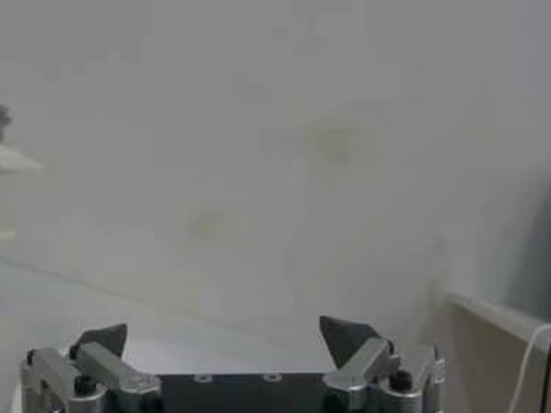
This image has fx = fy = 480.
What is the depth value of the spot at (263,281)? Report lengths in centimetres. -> The spot at (263,281) sits about 75.9 cm away.
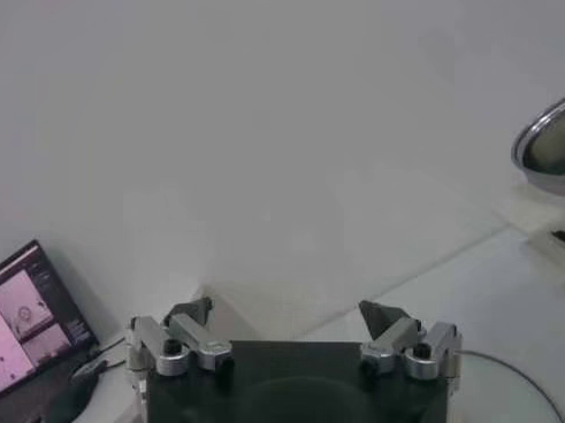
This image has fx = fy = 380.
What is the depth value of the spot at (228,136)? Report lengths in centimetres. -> The spot at (228,136) sits about 66.9 cm away.
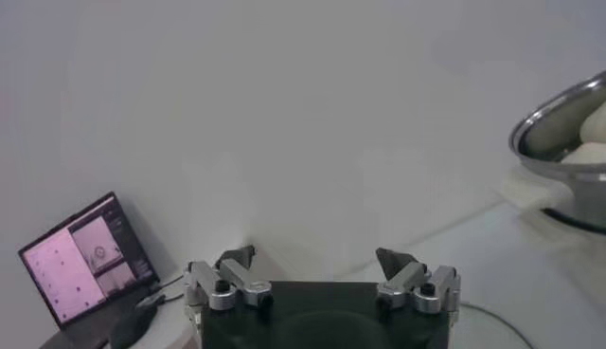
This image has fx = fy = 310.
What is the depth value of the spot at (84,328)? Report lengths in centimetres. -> The spot at (84,328) sits about 71.3 cm away.
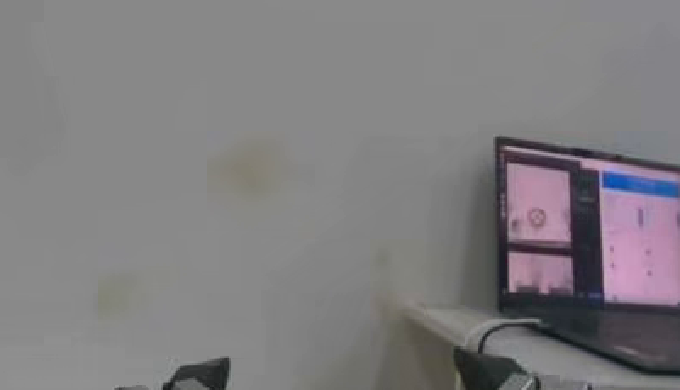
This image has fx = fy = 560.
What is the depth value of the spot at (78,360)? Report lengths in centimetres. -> The spot at (78,360) sits about 69.3 cm away.
